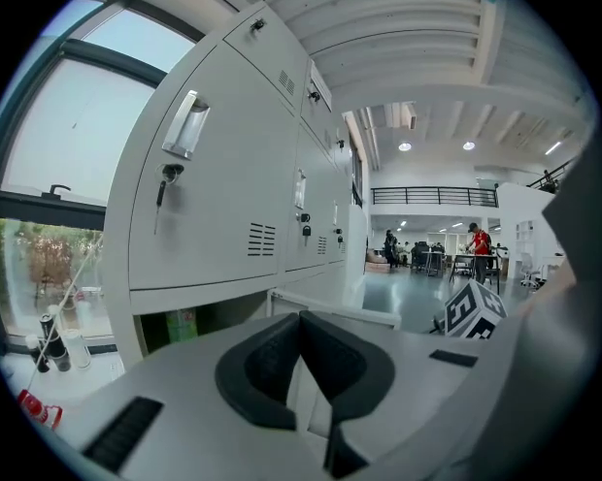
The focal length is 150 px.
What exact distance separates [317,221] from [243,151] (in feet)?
1.04

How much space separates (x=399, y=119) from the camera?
3.34m

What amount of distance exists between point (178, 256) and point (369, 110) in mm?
5321

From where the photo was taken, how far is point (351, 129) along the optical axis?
150.54 inches

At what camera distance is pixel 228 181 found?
20.4 cm

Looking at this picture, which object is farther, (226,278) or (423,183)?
(423,183)

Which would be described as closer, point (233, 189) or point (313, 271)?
point (233, 189)

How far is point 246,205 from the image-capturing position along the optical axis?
0.781 ft

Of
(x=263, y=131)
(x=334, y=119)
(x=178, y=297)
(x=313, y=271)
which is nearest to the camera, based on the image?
(x=178, y=297)

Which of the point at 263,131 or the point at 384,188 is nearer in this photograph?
the point at 263,131

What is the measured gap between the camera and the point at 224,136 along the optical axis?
7.27 inches

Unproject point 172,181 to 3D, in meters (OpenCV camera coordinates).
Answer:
(-0.155, -0.071, 0.135)

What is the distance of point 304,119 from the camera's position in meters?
0.37

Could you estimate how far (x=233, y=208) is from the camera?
217 millimetres

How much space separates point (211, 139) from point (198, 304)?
9.42 inches

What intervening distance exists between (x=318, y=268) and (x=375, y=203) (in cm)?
640.5

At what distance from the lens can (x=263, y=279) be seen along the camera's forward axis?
283 millimetres

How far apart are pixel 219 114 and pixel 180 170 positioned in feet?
0.42

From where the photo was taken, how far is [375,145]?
4.49 metres

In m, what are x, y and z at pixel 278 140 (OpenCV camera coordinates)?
(-0.051, -0.227, 0.289)

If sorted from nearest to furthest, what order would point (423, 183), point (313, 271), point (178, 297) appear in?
point (178, 297) < point (313, 271) < point (423, 183)

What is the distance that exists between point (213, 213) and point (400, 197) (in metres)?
6.90

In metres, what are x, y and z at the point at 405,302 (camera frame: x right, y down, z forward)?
(1.789, 1.067, 2.113)
